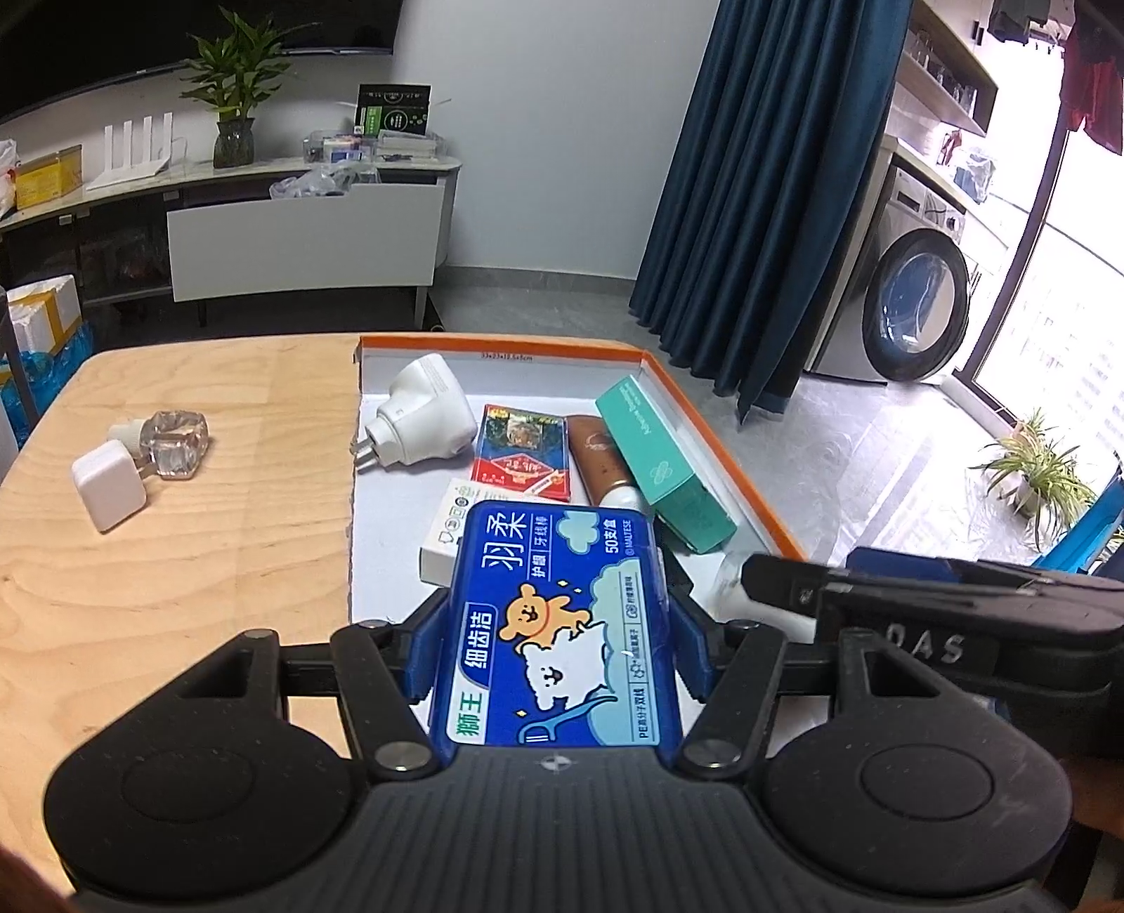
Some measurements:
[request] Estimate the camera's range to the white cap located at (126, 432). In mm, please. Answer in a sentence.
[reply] Relative to the camera, the white cap located at (126, 432) sits at a depth of 252 millimetres.
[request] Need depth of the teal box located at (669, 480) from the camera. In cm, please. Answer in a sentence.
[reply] Relative to the camera, the teal box located at (669, 480) sits at a depth of 27.2 centimetres.
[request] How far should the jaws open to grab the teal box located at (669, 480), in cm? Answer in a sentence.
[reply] The teal box located at (669, 480) is approximately 2.9 centimetres in width.
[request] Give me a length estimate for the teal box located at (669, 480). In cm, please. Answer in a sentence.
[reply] At full length, the teal box located at (669, 480) measures close to 12.1 centimetres.
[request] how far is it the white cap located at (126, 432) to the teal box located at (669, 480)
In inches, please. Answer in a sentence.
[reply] The white cap located at (126, 432) and the teal box located at (669, 480) sit about 13.4 inches from each other.
